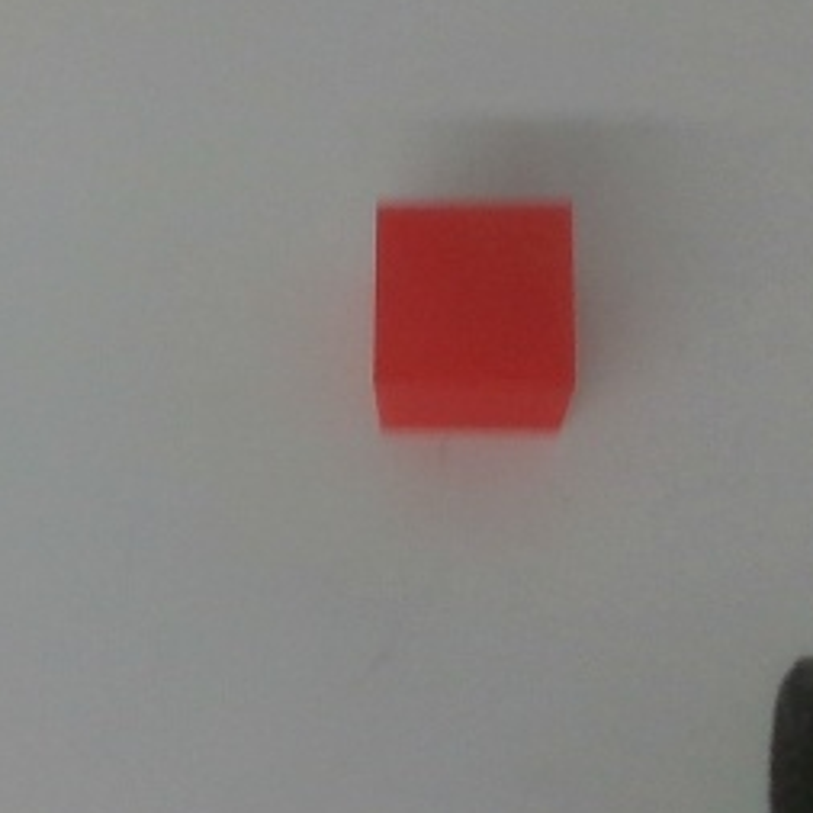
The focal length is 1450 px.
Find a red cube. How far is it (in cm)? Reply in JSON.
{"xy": [480, 316], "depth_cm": 35.4}
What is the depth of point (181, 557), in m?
0.401
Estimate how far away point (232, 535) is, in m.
0.401
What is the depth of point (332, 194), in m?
0.427
